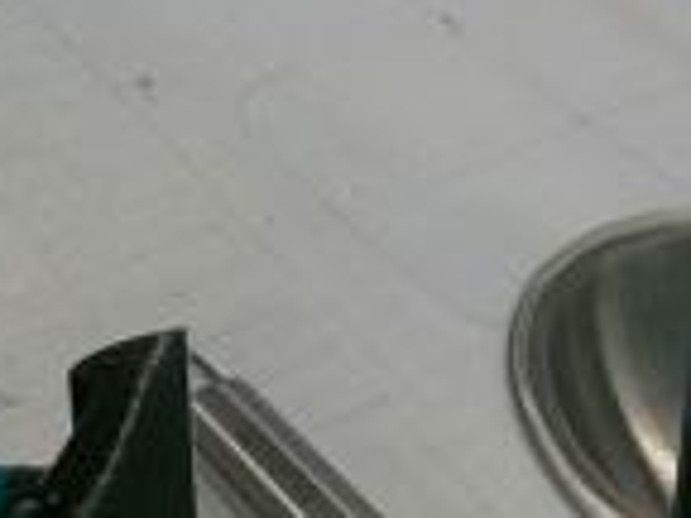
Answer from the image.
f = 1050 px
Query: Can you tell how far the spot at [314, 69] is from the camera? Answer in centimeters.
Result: Roughly 37.0 cm
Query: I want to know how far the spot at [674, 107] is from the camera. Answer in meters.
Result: Roughly 0.366 m
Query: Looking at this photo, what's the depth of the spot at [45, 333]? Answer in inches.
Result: Roughly 10.3 in
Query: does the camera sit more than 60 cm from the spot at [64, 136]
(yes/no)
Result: No
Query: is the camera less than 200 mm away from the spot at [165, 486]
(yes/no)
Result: Yes
